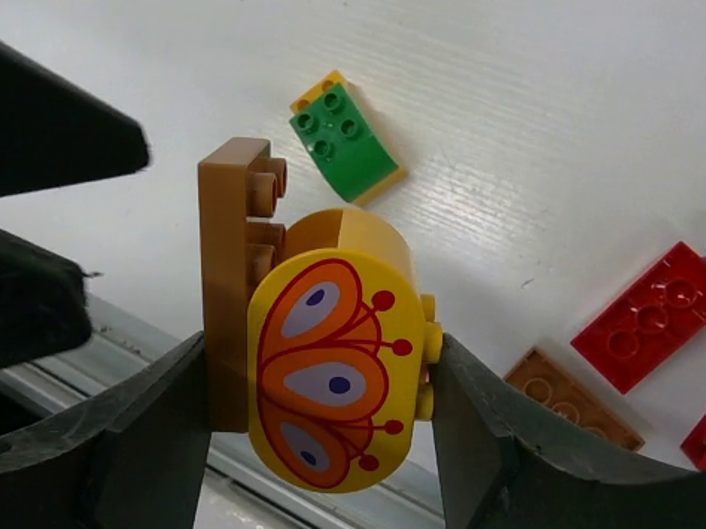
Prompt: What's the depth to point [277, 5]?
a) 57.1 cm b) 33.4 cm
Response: b) 33.4 cm

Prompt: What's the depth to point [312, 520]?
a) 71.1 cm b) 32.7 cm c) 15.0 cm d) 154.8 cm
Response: b) 32.7 cm

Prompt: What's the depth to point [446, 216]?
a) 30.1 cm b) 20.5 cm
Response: a) 30.1 cm

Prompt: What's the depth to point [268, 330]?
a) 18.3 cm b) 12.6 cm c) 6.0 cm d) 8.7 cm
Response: b) 12.6 cm

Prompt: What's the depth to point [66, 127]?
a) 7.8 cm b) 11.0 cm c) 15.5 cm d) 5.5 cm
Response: c) 15.5 cm

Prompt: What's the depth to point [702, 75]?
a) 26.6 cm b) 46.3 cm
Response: a) 26.6 cm

